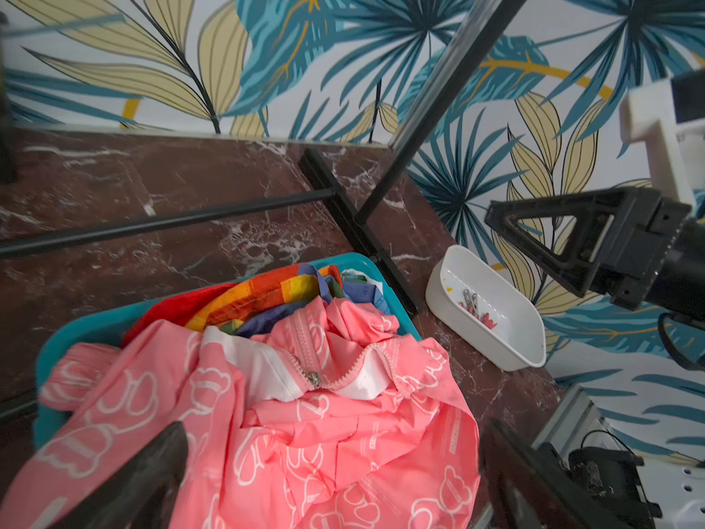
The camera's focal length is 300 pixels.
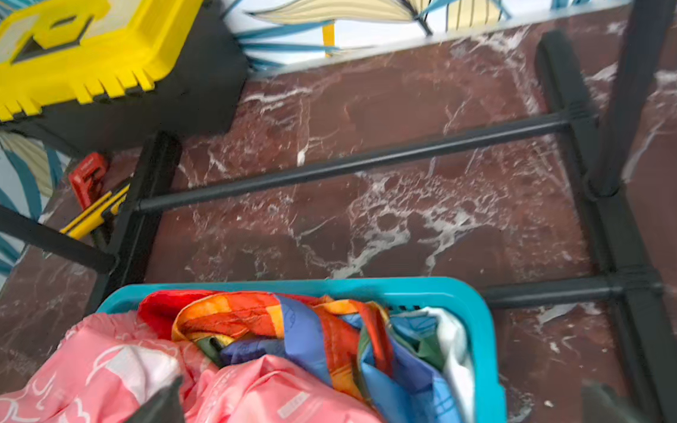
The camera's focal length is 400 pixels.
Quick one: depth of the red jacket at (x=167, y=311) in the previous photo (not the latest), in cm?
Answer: About 25.0 centimetres
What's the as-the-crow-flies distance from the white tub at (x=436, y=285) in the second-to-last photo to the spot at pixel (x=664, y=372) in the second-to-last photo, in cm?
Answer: About 44.6 centimetres
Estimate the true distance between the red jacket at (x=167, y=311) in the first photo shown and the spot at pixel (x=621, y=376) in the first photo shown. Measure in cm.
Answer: About 82.3 centimetres
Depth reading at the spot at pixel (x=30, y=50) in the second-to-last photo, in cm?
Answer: About 36.5 centimetres
